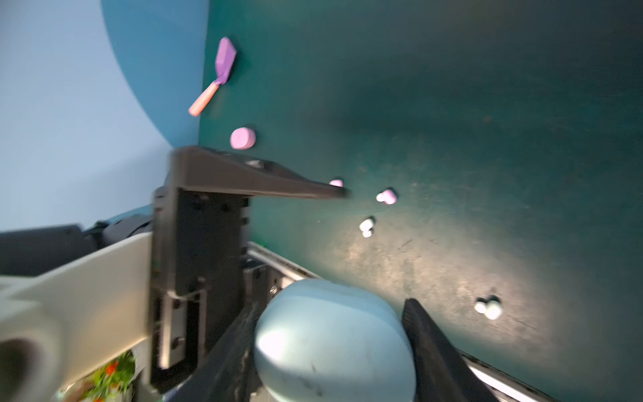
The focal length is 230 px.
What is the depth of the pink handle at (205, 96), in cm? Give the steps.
Real span: about 10.8 cm
Opposite edges: (191, 114), (217, 83)
Span in the image = sqrt((217 - 191)^2 + (114 - 83)^2) = 40 px
Depth = focal length * real span / span in the image = 230 * 10.8 / 40 = 62.1 cm
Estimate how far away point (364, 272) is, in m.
0.373
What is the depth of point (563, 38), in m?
0.246
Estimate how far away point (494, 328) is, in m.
0.282
